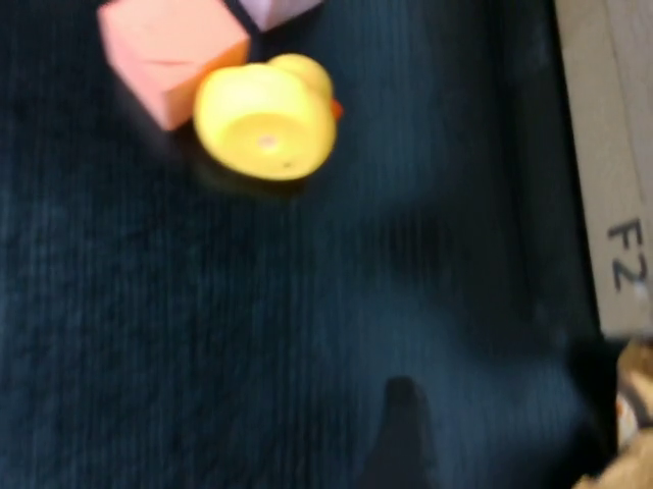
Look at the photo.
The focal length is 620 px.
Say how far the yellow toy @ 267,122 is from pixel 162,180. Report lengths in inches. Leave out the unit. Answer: 1.9
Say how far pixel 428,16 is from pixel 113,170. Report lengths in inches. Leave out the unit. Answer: 5.9
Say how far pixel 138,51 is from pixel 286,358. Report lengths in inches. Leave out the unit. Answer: 4.7
